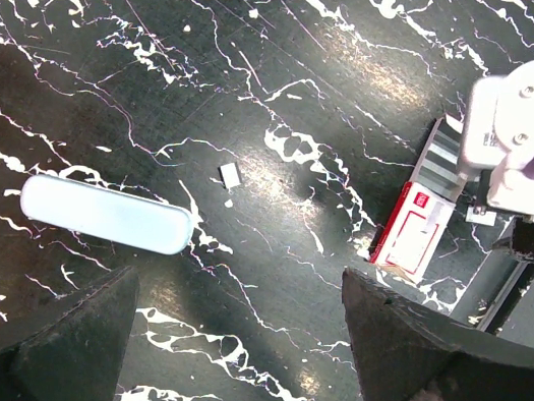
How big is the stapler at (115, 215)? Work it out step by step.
Actual size ≈ 10.6 cm
Opposite edges: (20, 192), (191, 235)
Size in the image = √((191 − 20)² + (235 − 192)²) = 176 px
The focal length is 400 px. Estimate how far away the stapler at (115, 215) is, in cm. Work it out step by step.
Distance = focal length × actual size / size in the image = 400 × 10.6 / 176 = 24.1 cm
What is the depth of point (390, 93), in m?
0.297
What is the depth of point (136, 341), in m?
0.288
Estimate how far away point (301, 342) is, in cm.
30.3
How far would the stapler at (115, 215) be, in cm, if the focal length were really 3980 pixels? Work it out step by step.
Distance = focal length × actual size / size in the image = 3980 × 10.6 / 176 = 239.7 cm
